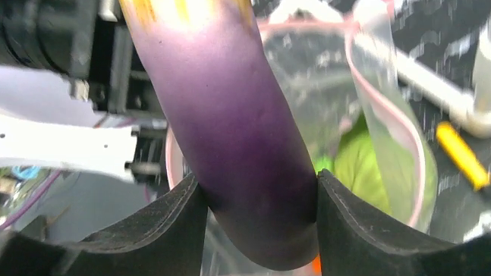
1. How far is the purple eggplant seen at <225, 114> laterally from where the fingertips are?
Left 1.1 cm
